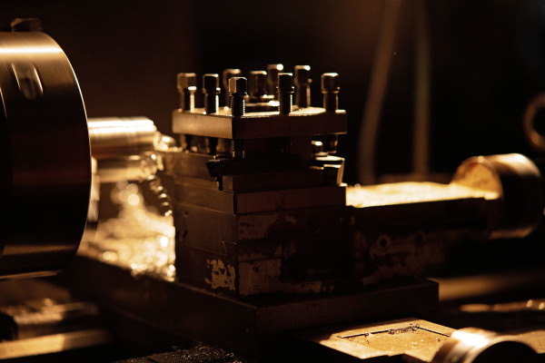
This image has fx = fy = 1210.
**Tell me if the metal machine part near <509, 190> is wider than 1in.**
Yes

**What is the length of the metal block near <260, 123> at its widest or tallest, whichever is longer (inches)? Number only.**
5.8

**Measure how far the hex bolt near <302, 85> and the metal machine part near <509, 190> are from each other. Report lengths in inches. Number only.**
8.6

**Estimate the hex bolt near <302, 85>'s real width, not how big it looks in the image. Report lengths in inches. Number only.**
0.5

